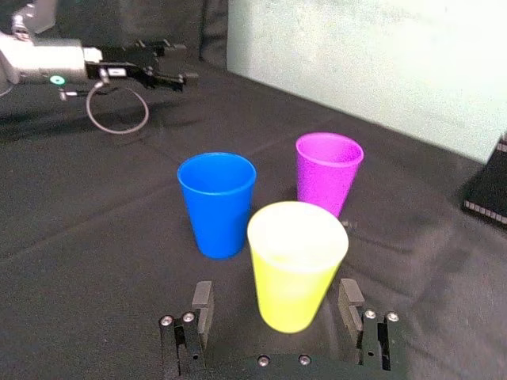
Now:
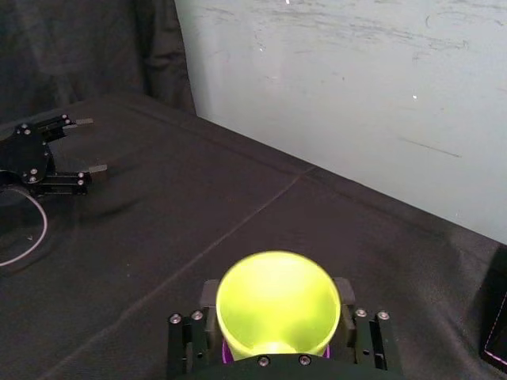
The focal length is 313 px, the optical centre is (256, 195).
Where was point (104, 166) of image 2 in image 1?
[196, 75]
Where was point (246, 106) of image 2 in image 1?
[282, 85]
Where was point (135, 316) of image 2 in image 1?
hidden
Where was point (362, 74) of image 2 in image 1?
[388, 54]
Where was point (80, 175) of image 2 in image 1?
[180, 76]
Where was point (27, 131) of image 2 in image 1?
[143, 45]
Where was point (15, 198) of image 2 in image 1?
[110, 109]
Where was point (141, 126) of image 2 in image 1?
[201, 78]
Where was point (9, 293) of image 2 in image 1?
[120, 154]
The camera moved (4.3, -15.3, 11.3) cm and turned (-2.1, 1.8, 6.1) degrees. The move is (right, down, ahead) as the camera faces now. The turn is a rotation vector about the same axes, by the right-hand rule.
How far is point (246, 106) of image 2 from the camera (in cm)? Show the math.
Same point in image 1: (282, 85)
Lens distortion: small
Corrected for the turn = (282, 85) rotated by (2.1, -1.8, -6.1) degrees = (260, 70)
Disparity in y = 70 − 106 = -36 px
Pixels from centre = 70 − 195 = -125 px
Depth = (focal length × move down − pixels from centre × move ahead) ÷ disparity = (313 × (-15.3) − (-125) × 11.3) ÷ (-36) = (-4788.9 − (-1412.5)) ÷ (-36) = -3376.4 ÷ (-36) = 93.8 cm
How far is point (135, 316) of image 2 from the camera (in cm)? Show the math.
Same point in image 1: hidden, so can't triangulate
Depth by eye ≈ 29.3 cm
